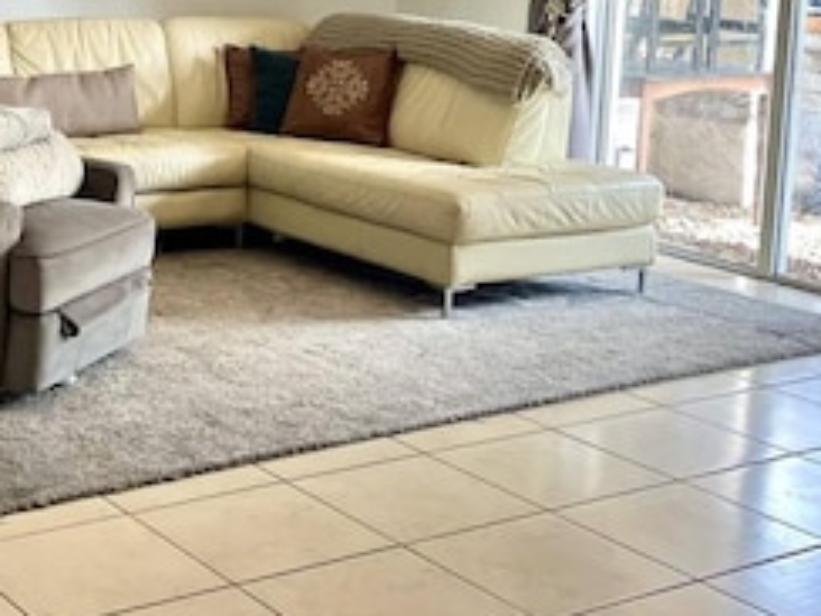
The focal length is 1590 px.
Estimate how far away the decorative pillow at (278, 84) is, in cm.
653.1
